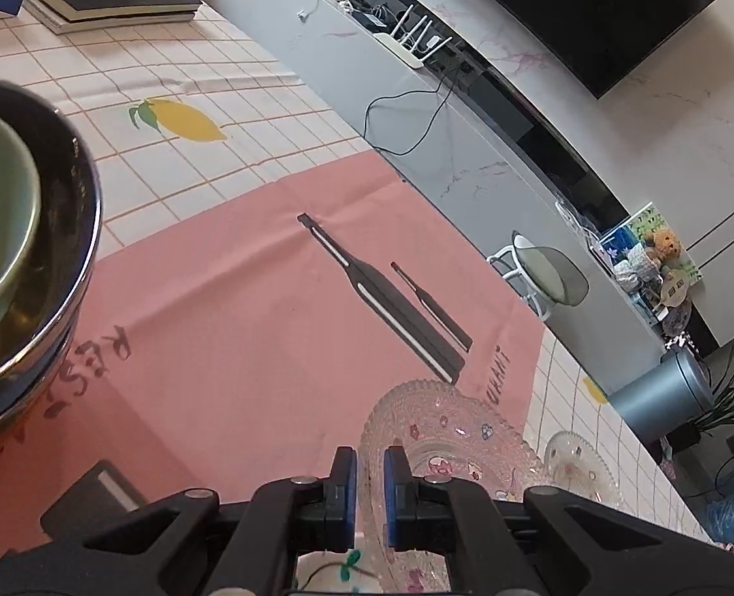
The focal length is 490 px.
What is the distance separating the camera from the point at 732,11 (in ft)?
3.86

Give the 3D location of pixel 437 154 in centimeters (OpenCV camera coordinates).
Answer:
(23.6, -49.3, 160.9)

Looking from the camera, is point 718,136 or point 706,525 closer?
point 718,136

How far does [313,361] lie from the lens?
0.950 feet

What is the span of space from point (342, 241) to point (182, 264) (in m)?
0.15

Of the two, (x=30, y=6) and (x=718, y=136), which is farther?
(x=718, y=136)

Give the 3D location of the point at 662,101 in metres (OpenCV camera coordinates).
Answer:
(1.065, -0.747, 1.446)

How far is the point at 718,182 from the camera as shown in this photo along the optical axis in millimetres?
1479

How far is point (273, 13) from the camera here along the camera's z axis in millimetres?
1557

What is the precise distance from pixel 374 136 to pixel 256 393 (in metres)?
1.53

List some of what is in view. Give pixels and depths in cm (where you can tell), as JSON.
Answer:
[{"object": "small plate", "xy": [577, 462], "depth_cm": 41.5}, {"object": "dark glossy bowl", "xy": [66, 247], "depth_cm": 12.2}, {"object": "pink placemat", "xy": [243, 331], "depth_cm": 26.9}, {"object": "clear glass plate", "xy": [440, 429]}, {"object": "grey TV console", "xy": [440, 123], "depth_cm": 156.0}, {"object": "stool", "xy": [544, 279], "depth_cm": 139.1}]

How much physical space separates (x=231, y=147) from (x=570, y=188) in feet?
5.48

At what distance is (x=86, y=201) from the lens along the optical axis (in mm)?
127

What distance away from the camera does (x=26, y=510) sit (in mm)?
139

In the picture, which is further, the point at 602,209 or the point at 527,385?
the point at 602,209

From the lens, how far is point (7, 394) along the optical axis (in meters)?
0.10

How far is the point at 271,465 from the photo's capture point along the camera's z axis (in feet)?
0.75

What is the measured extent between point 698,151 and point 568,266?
0.83m
